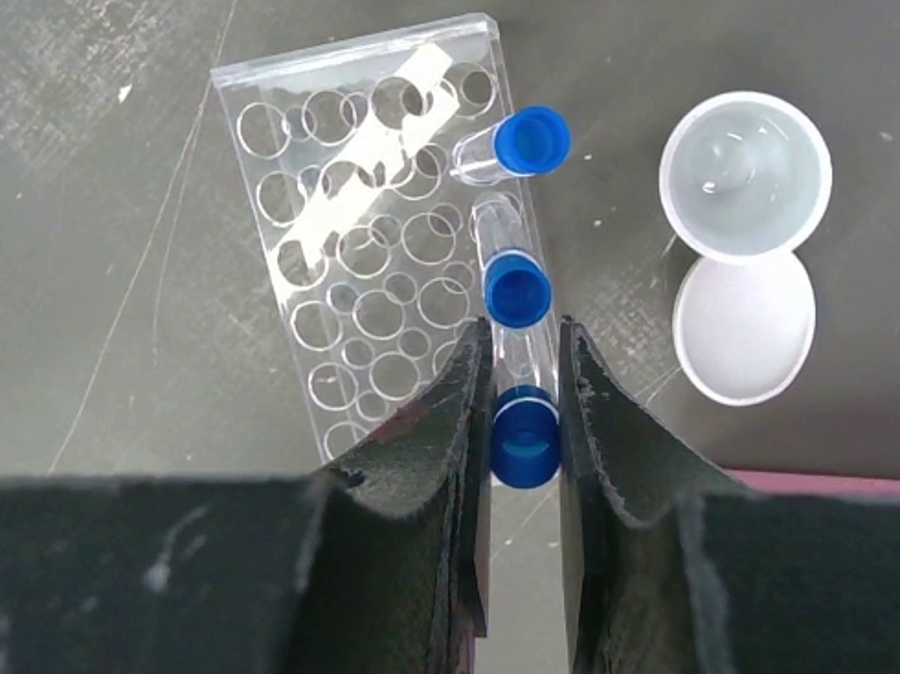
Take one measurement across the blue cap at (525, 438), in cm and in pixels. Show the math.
True size ≈ 1.7 cm
Opposite edges: (525, 386), (525, 487)
Apparent size = 487 - 386 = 101 px
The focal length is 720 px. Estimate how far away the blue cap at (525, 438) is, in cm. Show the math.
Distance = focal length × true size / apparent size = 720 × 1.7 / 101 = 12.1 cm
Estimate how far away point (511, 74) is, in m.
0.221
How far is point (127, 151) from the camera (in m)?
0.230
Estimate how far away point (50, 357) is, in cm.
24.7
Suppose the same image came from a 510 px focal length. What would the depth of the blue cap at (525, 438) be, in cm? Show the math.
Distance = focal length × true size / apparent size = 510 × 1.7 / 101 = 8.6 cm
